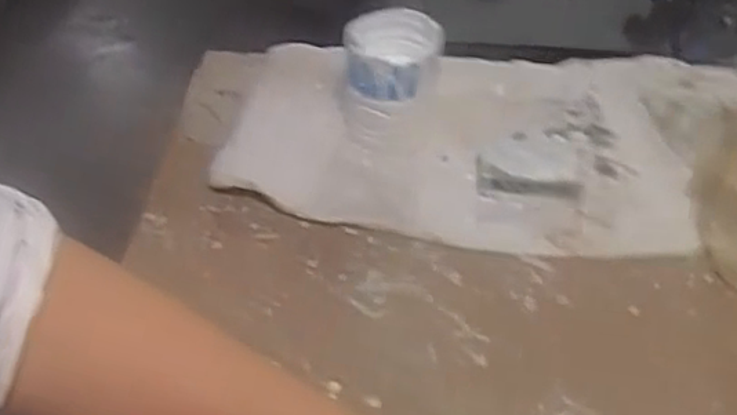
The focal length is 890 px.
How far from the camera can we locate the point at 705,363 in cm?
53.7

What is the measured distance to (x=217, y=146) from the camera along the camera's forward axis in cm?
67.2

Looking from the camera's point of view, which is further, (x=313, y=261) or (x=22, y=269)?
(x=313, y=261)

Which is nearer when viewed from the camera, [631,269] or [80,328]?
[80,328]

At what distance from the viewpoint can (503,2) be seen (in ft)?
5.584

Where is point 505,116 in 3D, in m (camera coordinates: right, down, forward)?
(0.105, -0.070, 0.688)

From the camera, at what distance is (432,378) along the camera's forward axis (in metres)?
0.524

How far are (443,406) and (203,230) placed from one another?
0.209 metres

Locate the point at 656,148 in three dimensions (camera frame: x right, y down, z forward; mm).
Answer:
(209, -43, 656)

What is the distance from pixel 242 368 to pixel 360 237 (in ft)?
0.792

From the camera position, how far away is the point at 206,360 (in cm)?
36.9

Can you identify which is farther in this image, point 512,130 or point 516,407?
point 512,130

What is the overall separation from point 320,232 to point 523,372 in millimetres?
167

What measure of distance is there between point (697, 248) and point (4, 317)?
17.19 inches

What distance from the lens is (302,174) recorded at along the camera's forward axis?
63.9 cm

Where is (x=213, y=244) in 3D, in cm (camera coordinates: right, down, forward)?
(-10.6, 2.6, 60.3)

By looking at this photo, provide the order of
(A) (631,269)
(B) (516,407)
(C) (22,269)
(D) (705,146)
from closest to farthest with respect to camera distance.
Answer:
(C) (22,269) < (B) (516,407) < (A) (631,269) < (D) (705,146)

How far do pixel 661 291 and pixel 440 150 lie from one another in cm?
18.1

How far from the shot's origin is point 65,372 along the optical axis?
35.9 cm

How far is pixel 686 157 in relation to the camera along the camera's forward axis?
640 mm

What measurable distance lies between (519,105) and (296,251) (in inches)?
8.87

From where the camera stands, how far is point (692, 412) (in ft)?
1.684

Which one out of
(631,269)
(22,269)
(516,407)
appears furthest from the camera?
(631,269)
